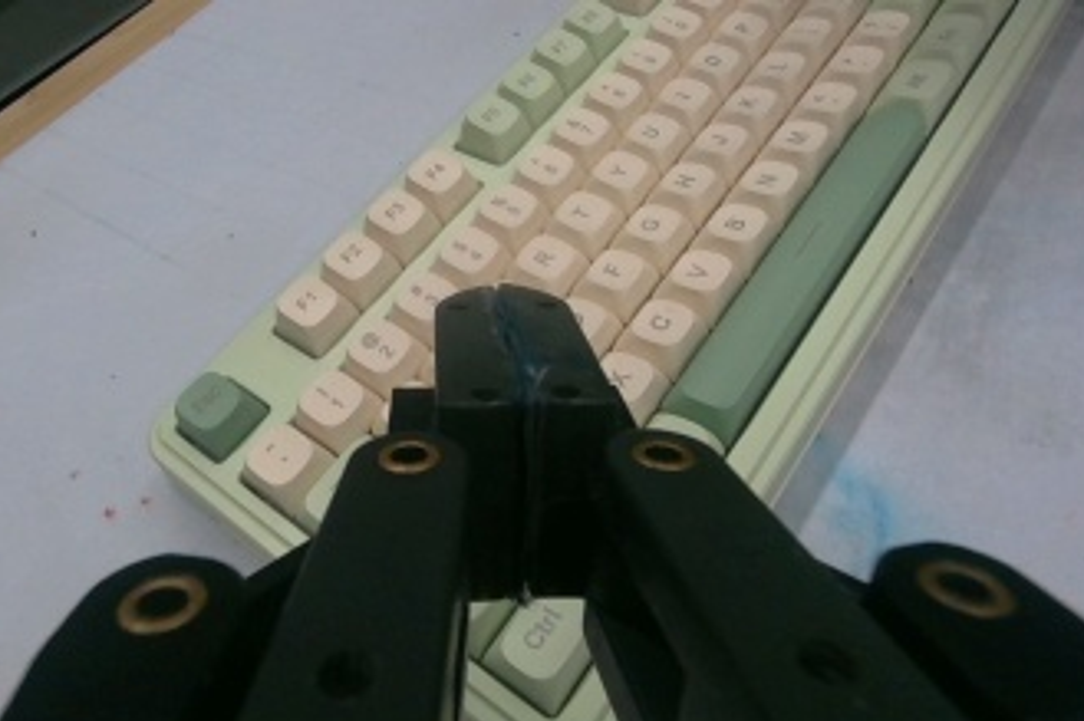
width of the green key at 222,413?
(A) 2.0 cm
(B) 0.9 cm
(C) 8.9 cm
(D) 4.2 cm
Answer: A
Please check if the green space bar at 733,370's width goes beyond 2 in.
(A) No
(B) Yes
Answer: A
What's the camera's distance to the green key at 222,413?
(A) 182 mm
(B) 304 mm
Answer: A
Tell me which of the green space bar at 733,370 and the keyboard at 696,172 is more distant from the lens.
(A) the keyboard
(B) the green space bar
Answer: A
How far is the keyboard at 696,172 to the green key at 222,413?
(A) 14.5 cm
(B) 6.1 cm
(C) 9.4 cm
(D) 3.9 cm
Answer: A
